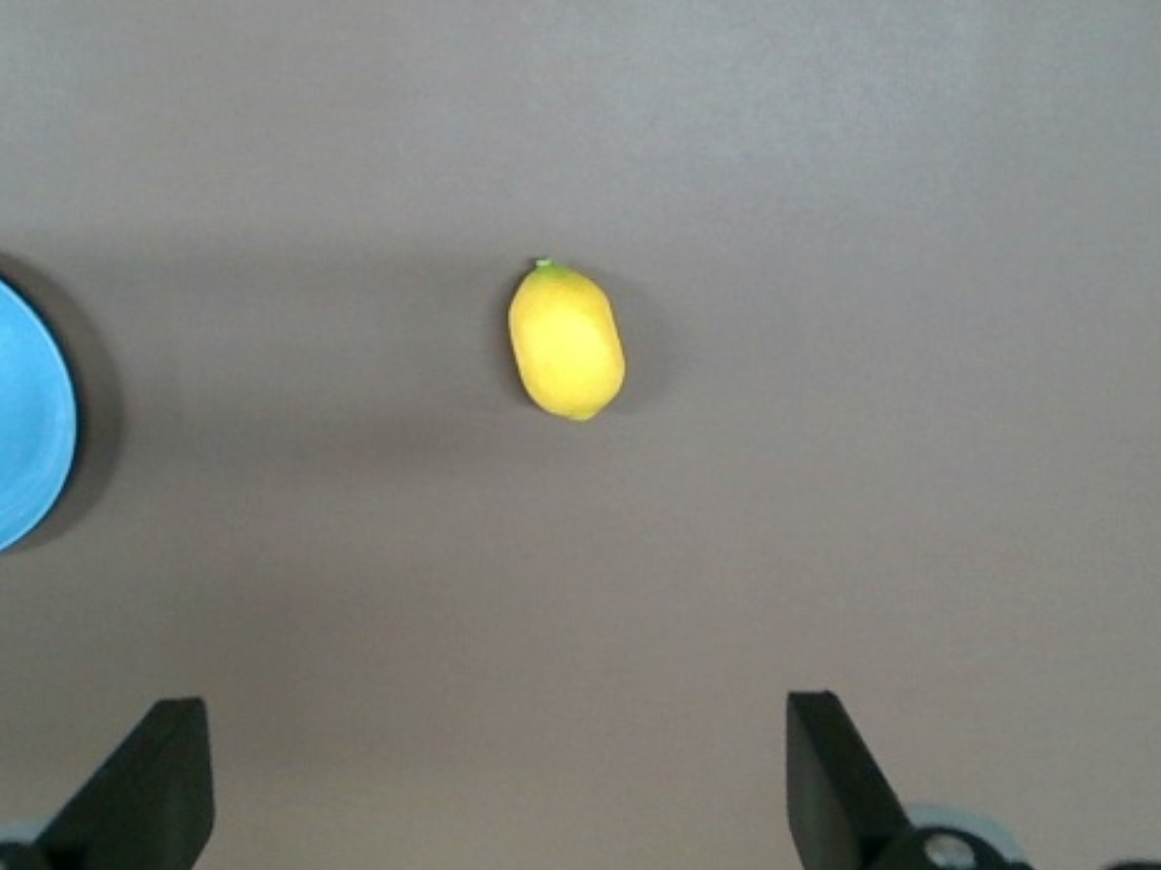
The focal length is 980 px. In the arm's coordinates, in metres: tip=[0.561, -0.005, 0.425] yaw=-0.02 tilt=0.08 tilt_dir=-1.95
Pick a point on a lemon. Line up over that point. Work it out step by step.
Lemon: at (567, 342)
Going straight down, the gripper lands at: (556, 330)
Error right in the picture: about 0.006 m
Error up in the picture: about -0.006 m
Picture right, in the arm's axes = (cos(yaw), sin(yaw)) = (cos(-0.02), sin(-0.02)) = (1.000, -0.020)
Picture up, in the arm's axes = (-sin(yaw), cos(yaw)) = (0.020, 1.000)
Move = error right * picture right + error up * picture up = 0.006 * (1.000, -0.020) + (-0.006) * (0.020, 1.000) = (0.006, -0.006) m
New position = tip + move = (0.561, -0.005) + (0.006, -0.006) = (0.567, -0.011) m
Distance to move = sqrt(0.006^2 + (-0.006)^2) = 0.008 m
Lined up before moving (within 0.02 m)? 0.008 < 0.02, so yes
